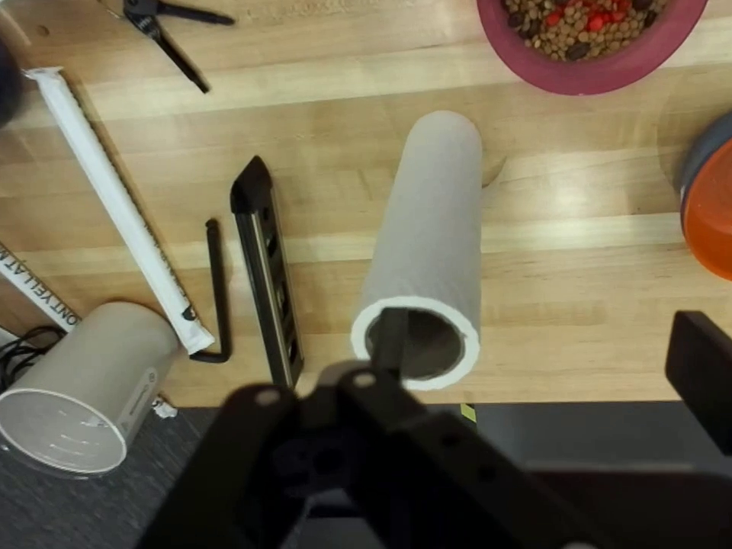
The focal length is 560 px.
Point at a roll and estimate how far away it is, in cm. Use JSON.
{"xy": [424, 273], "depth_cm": 22.1}
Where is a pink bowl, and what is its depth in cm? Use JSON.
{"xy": [593, 77], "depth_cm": 32.3}
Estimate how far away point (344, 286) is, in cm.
47.3
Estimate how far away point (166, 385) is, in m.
0.58
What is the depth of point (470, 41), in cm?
34.9
